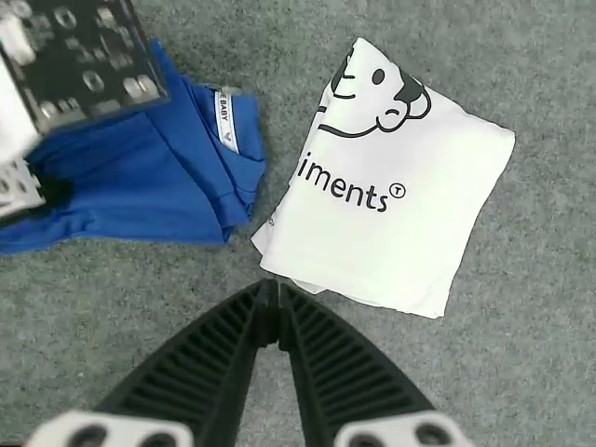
the folded shirt at (390, 195) observed depth:
30 centimeters.
lens-to-spot at (374, 208) distance:
30 centimeters.
the spot at (186, 186) camera distance:
26 centimeters.
depth to the spot at (341, 184):
29 centimeters.
the spot at (173, 259) camera distance:
28 centimeters.
the spot at (116, 280) depth estimate:
28 centimeters.
